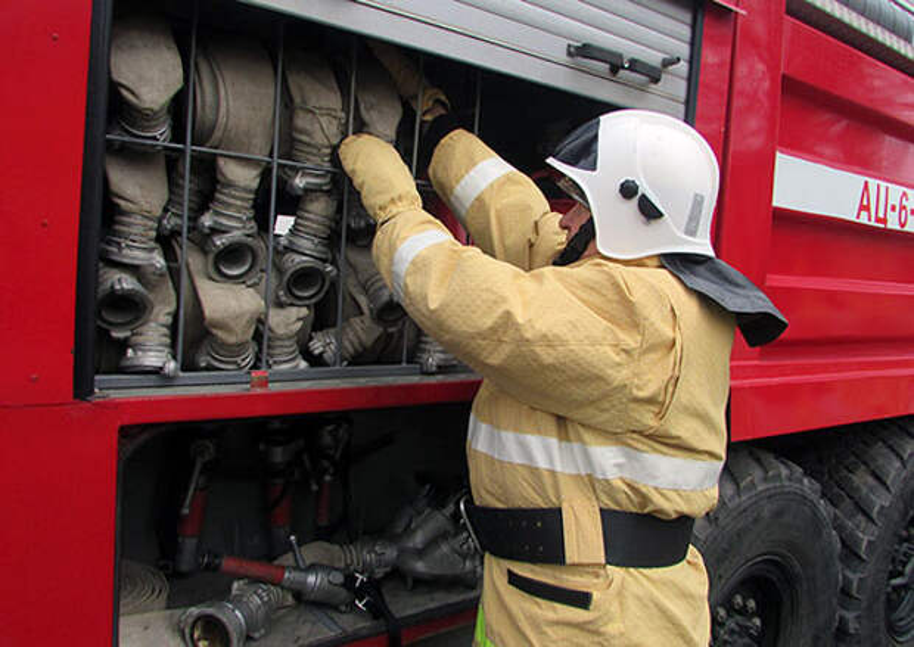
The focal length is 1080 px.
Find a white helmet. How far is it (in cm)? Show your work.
Position in the image: (643, 183)
Edge pixels: (577, 128), (714, 254)
Size in pixels = sqrt((714 - 577)**2 + (254 - 128)**2) = 186 px
Actual size ~ 29.7 cm
Depth = focal length * actual size / size in pixels = 1080 * 29.7 / 186 = 172.5 cm
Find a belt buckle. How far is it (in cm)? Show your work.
Position in the image: (468, 522)
Edge pixels: (460, 497), (479, 553)
Size in pixels = sqrt((479 - 460)**2 + (553 - 497)**2) = 59 px
Actual size ~ 10.3 cm
Depth = focal length * actual size / size in pixels = 1080 * 10.3 / 59 = 188.5 cm
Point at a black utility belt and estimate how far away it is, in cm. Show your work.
Position in the image: (550, 537)
Edge pixels: (468, 525), (689, 543)
Size in pixels = sqrt((689 - 468)**2 + (543 - 525)**2) = 222 px
Actual size ~ 34.8 cm
Depth = focal length * actual size / size in pixels = 1080 * 34.8 / 222 = 169.3 cm
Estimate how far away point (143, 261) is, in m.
1.724
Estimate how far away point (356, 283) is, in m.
2.063
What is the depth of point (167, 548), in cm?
209.4
